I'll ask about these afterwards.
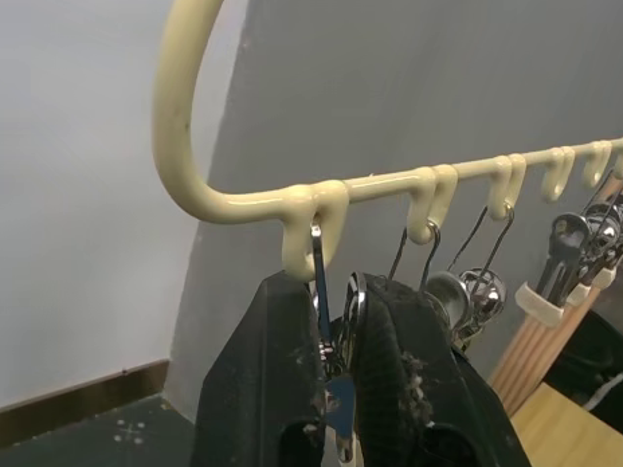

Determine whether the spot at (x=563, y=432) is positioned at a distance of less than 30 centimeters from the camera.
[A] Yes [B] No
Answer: B
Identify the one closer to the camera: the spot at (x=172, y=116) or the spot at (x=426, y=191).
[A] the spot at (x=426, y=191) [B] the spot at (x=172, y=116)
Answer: B
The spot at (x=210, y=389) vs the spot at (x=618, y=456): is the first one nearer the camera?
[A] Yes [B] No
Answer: A
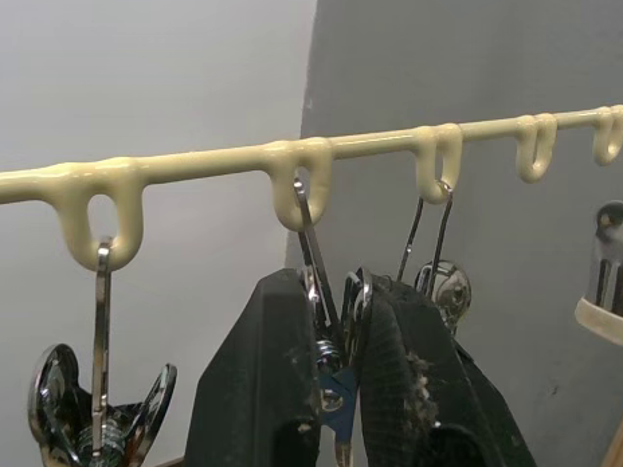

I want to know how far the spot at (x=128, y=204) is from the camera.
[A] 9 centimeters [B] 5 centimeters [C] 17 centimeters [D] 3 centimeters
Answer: A
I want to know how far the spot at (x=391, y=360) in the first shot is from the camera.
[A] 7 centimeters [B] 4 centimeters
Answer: A
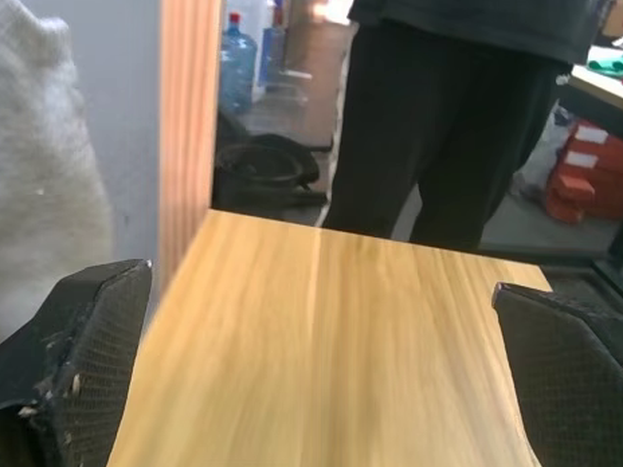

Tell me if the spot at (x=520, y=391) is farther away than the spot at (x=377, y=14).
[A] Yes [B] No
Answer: B
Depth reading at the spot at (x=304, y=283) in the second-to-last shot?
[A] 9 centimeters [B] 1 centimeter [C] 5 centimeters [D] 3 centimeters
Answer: A
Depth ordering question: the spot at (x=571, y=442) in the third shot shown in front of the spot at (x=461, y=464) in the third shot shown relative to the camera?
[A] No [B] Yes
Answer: B
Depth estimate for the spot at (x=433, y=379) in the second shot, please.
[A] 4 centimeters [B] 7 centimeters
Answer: B
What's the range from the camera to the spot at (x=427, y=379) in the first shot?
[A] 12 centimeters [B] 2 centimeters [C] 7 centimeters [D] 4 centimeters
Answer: C
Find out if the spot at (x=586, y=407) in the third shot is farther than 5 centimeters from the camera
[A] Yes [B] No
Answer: A
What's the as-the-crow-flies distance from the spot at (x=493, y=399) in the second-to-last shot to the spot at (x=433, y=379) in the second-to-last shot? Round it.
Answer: 1 centimeter
